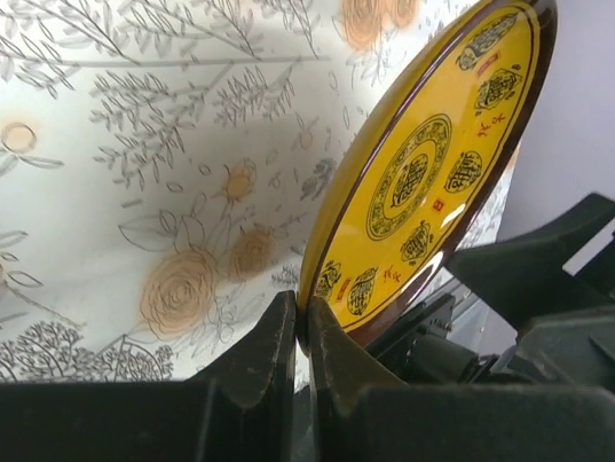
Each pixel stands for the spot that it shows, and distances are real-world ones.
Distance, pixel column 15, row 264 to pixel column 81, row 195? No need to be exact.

1 inch

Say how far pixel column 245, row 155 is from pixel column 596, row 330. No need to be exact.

7 inches

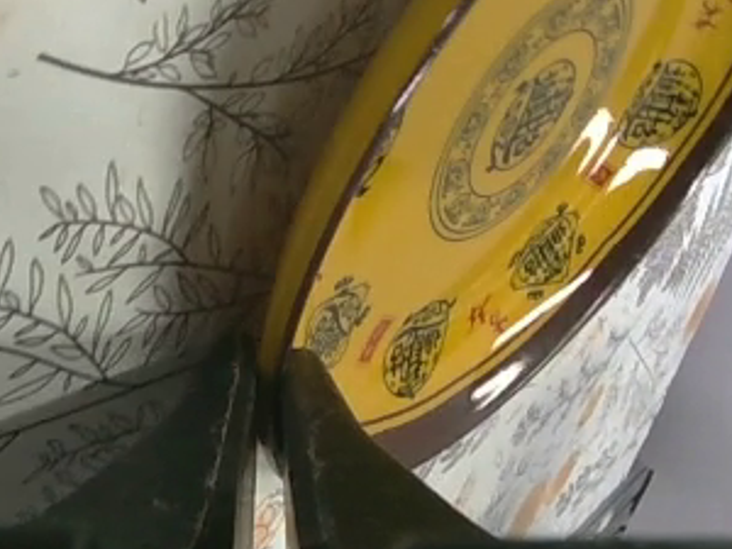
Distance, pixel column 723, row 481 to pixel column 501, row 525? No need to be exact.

13 inches

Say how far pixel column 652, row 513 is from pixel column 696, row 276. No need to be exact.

9 inches

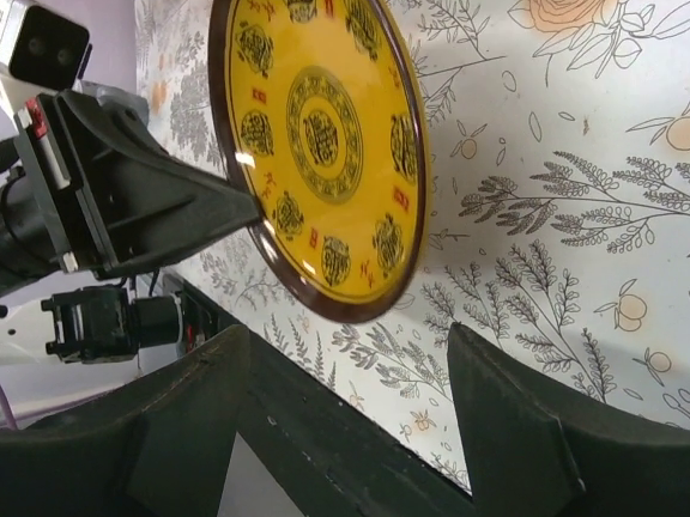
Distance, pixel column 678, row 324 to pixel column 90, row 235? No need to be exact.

10 inches

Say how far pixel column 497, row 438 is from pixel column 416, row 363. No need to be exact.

6 inches

